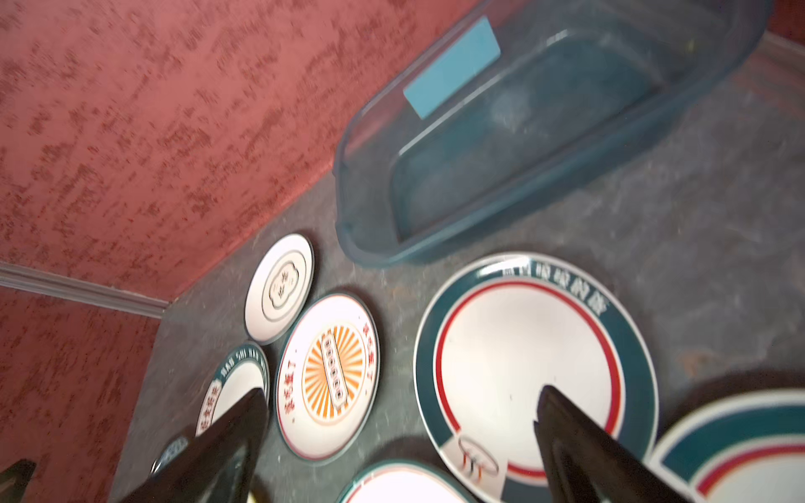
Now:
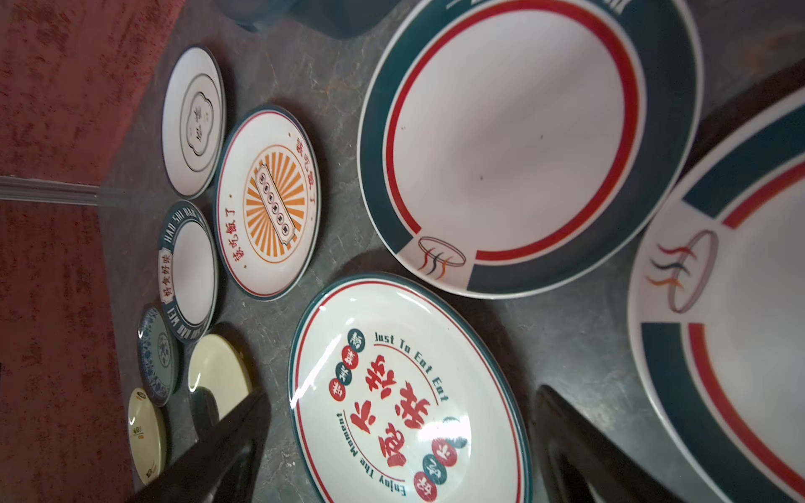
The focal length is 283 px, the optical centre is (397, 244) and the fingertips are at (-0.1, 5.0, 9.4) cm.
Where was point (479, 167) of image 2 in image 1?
[509, 388]
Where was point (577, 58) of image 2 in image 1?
[575, 332]
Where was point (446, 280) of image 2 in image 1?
[482, 487]
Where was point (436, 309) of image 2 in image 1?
out of view
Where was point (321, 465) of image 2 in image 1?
out of view
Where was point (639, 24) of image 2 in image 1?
[611, 326]
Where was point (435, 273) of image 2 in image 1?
[473, 477]
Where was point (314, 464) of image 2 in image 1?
out of view
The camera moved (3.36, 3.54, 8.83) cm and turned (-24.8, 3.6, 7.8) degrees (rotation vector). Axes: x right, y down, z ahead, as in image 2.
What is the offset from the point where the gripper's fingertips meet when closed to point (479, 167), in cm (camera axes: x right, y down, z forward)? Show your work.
Match in image 1: (509, 388)
Lens distortion: small, but non-square pixels can throw off triangulation
Depth by eye ≈ 17.6 cm
Right of the camera ≈ 5.1 cm
Down from the camera ≈ -4.5 cm
From the fingertips = (right, down, depth) - fingertips = (5.1, -4.5, 17.6) - (-0.1, 5.0, 9.4) = (5.2, -9.5, 8.2) cm
Would the fingertips close on that exact spot? no
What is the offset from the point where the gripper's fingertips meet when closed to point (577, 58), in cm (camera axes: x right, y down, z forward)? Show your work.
Match in image 1: (575, 332)
Lens distortion: small, but non-square pixels can throw off triangulation
Depth by eye ≈ 14.5 cm
Right of the camera ≈ 9.3 cm
Down from the camera ≈ -9.0 cm
From the fingertips = (right, down, depth) - fingertips = (9.3, -9.0, 14.5) - (-0.1, 5.0, 9.4) = (9.4, -14.0, 5.1) cm
Would the fingertips close on that exact spot? no
